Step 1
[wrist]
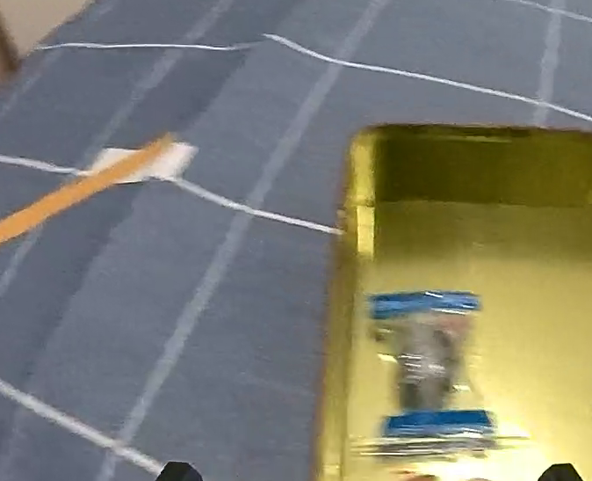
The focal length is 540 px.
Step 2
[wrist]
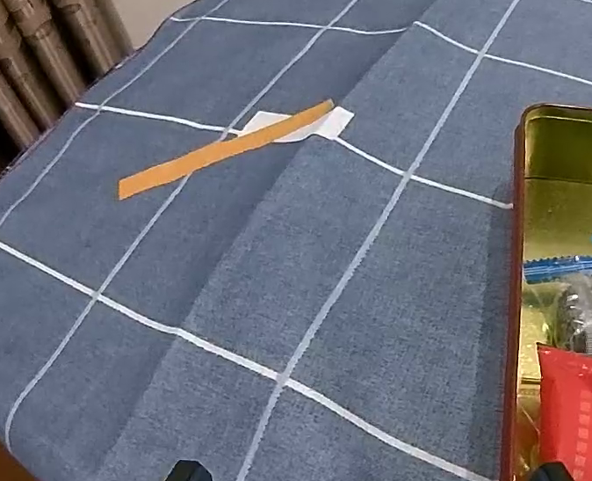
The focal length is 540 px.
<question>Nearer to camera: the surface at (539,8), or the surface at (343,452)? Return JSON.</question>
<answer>{"estimate": "surface at (343,452)"}</answer>
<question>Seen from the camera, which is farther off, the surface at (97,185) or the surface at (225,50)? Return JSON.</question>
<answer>{"estimate": "surface at (225,50)"}</answer>
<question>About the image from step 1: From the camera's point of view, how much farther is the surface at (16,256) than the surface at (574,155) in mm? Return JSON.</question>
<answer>{"estimate_mm": 68}</answer>
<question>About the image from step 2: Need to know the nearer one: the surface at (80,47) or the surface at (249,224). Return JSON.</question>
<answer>{"estimate": "surface at (249,224)"}</answer>
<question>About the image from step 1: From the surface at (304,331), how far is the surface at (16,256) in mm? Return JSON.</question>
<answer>{"estimate_mm": 171}</answer>
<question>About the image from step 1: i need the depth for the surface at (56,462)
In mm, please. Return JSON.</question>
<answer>{"estimate_mm": 189}</answer>
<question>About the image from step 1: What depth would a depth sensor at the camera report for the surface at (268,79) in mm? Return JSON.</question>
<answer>{"estimate_mm": 312}</answer>
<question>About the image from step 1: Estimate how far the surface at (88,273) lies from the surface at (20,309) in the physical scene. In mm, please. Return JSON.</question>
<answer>{"estimate_mm": 50}</answer>
